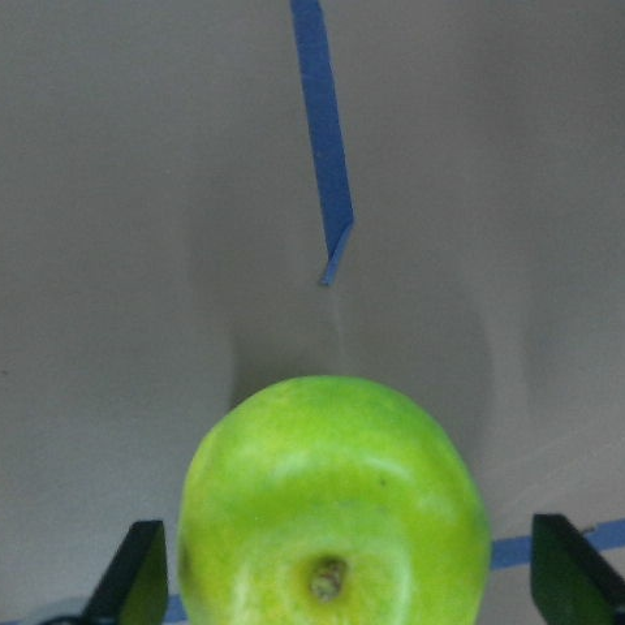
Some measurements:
Q1. From the gripper's perspective, how far above or below its aim is the green apple near (337, 508)?
A1. Up by 0.6 in

Q2. Find the depth of the green apple near (337, 508).
A2. 5.4 in

Q3. Sideways distance, fingertips to the green apple near (337, 508)?
A3. Left by 0.1 in

